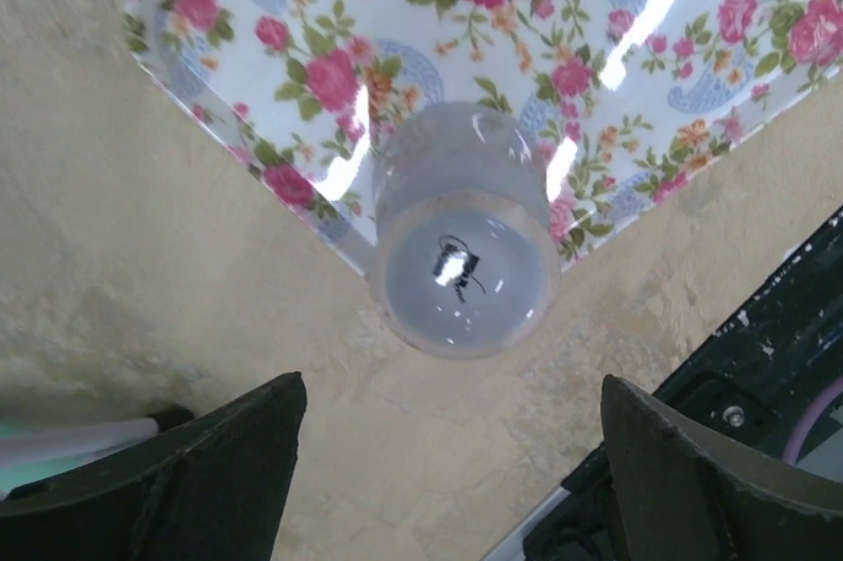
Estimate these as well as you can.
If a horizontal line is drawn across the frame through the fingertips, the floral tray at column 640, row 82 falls above it.
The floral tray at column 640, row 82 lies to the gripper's right.
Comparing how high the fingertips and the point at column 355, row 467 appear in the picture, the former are higher.
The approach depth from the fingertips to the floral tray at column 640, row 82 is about 15.4 centimeters.
